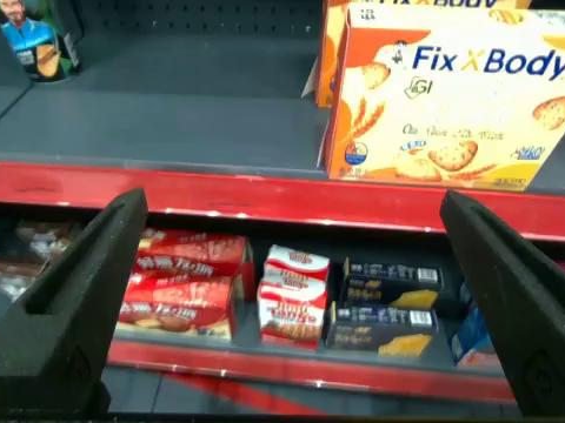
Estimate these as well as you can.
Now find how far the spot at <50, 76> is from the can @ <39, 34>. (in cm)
Estimated: 4.8cm.
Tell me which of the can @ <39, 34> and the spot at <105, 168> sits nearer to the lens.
The nearer one is the spot at <105, 168>.
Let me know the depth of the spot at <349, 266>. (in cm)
60.6cm.
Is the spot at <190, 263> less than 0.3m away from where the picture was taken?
No.
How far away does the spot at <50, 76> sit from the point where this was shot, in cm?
Approximately 43.8cm.
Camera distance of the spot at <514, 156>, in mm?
Estimated at 293mm.
